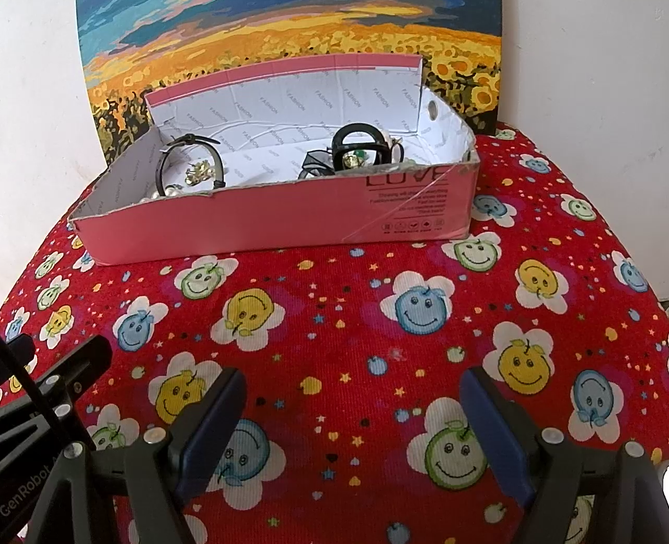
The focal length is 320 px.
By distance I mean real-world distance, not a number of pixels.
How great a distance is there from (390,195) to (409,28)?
0.731 ft

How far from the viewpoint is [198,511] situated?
0.09 metres

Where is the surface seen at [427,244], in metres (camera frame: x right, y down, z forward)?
(0.055, -0.017, 0.185)

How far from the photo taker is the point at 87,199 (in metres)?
0.19

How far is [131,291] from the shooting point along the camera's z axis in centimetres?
18.3

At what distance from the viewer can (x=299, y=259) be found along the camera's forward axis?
18.5 centimetres

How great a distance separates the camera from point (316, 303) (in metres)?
0.16

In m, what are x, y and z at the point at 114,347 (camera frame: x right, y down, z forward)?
(-0.131, 0.043, 0.154)

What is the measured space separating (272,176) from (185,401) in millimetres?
188

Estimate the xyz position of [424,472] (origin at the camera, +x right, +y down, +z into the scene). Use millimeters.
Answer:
(33, 75, 100)

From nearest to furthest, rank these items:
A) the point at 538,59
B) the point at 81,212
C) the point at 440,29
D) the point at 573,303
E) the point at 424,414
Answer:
the point at 424,414, the point at 573,303, the point at 81,212, the point at 440,29, the point at 538,59

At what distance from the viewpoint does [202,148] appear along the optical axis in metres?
0.31

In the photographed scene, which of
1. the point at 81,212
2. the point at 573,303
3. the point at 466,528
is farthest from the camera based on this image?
the point at 81,212

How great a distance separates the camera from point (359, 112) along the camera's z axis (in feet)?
0.92

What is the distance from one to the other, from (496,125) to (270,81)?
0.27m

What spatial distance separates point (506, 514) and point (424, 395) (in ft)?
0.21

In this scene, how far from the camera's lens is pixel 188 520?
0.291 feet

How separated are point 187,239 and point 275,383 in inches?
4.27

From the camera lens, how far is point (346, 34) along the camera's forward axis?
25.4 centimetres

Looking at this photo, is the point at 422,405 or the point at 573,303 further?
the point at 573,303

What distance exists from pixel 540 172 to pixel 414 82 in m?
0.14

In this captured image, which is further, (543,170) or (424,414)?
(543,170)

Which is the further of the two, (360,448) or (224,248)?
(224,248)
